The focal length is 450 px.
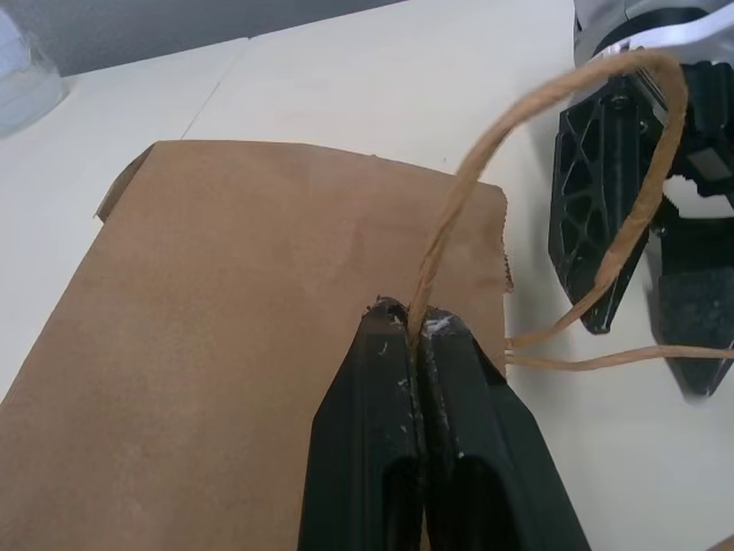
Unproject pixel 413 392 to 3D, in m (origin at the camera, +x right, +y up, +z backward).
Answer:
(0.007, -0.017, -0.066)

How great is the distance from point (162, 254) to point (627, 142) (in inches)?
5.17

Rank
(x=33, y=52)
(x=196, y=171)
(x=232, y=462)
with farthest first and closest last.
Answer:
(x=33, y=52)
(x=196, y=171)
(x=232, y=462)

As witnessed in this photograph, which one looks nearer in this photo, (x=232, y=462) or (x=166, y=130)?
(x=232, y=462)

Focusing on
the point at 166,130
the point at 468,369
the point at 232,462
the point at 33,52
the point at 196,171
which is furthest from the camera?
the point at 33,52

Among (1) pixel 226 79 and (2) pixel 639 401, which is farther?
(1) pixel 226 79

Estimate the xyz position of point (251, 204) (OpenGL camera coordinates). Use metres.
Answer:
(-0.033, 0.021, -0.131)

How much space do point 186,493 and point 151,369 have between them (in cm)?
3.0

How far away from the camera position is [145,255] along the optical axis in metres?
0.122

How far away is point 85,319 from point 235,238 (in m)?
0.043

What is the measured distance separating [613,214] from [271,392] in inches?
4.02

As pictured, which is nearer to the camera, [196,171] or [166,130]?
[196,171]

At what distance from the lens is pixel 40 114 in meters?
0.556

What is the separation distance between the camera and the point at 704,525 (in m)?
0.144

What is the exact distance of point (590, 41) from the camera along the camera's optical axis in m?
0.161

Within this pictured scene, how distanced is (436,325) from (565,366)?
130 millimetres

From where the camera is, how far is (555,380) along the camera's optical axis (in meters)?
0.181

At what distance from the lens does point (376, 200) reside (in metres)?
0.142

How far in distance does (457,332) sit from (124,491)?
0.085 metres

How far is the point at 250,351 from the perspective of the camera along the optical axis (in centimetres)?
11.1

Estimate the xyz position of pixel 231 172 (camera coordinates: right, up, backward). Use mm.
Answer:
(-41, 32, -137)

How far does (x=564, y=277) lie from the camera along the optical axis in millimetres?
158

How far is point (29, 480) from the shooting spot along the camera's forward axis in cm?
10.4
